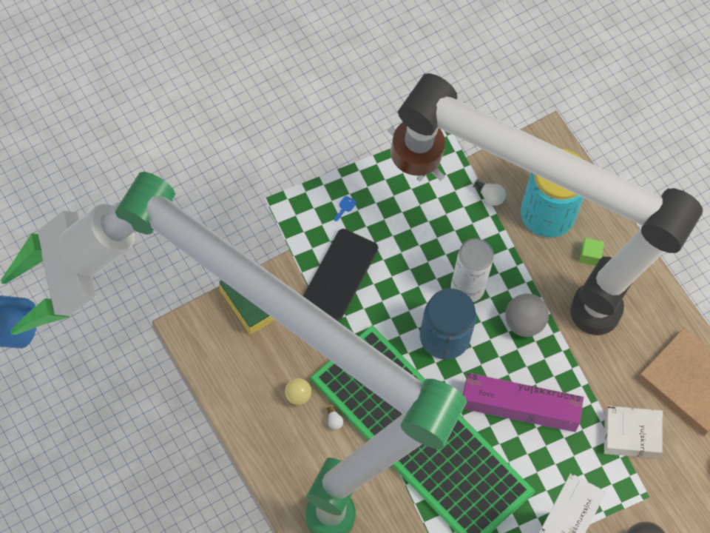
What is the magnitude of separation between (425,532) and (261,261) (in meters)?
1.010

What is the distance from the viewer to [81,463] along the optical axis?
340.4cm

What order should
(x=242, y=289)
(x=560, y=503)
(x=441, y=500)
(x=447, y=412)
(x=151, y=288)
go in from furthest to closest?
1. (x=151, y=288)
2. (x=441, y=500)
3. (x=560, y=503)
4. (x=242, y=289)
5. (x=447, y=412)

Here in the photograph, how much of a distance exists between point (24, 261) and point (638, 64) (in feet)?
5.558

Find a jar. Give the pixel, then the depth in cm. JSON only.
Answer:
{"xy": [447, 323], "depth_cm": 272.3}

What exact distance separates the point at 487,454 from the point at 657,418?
0.866ft

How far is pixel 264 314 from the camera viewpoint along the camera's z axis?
2.797 m

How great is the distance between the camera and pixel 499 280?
2.875m

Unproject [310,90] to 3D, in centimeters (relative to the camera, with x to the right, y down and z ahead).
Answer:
(-9.2, -36.0, 374.4)

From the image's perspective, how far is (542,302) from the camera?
9.194 ft

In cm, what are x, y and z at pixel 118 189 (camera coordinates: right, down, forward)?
(-47.1, -15.2, 363.4)

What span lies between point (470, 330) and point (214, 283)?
3.075 ft

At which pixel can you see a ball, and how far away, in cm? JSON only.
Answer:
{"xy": [526, 314], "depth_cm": 278.3}

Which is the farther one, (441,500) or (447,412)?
(441,500)

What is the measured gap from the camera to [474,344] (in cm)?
282.9

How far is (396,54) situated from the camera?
3.788 metres

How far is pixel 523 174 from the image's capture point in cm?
295.3

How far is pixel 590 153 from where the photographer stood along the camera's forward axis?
371.4cm

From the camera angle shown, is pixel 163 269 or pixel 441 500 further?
pixel 163 269
